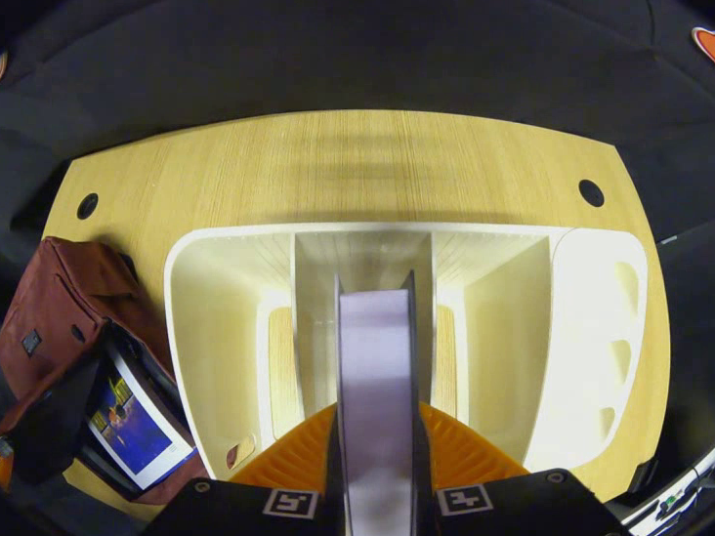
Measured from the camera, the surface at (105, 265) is 29 centimeters away.
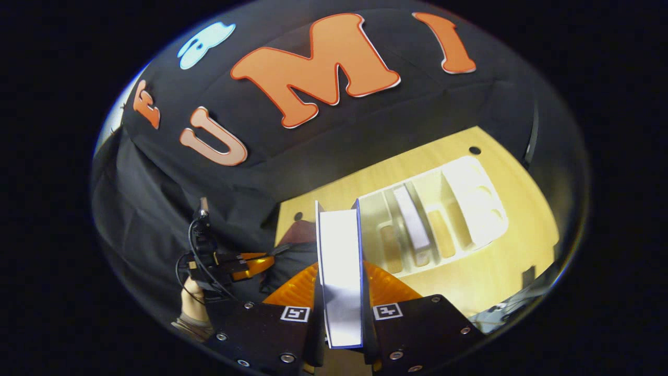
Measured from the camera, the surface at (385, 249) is 50 centimeters away.
